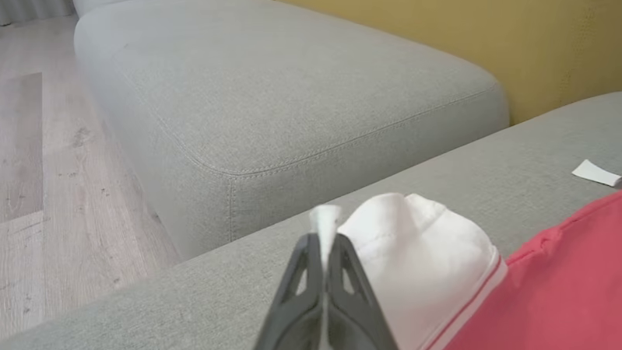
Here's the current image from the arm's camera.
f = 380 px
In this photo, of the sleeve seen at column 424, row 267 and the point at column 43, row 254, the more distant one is the point at column 43, row 254.
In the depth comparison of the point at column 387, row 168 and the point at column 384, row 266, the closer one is the point at column 384, row 266.
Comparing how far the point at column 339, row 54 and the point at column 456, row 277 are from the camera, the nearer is the point at column 456, row 277.
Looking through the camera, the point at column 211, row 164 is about 18.0 inches away.
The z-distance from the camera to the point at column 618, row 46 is 24.3 inches.
